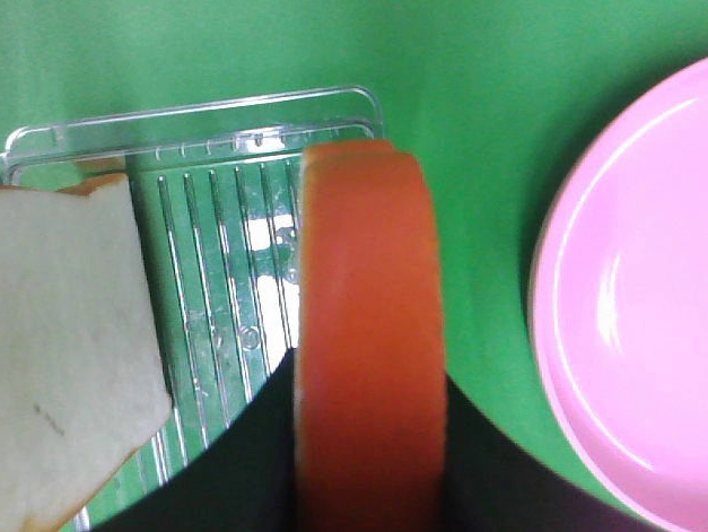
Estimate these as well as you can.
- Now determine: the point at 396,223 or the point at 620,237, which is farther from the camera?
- The point at 620,237 is more distant.
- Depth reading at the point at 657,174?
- 23.6 centimetres from the camera.
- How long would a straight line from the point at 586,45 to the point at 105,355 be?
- Estimated: 22.8 centimetres.
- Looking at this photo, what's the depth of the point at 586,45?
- That's 23.5 centimetres.
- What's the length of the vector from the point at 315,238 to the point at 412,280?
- I'd say 1.4 centimetres.
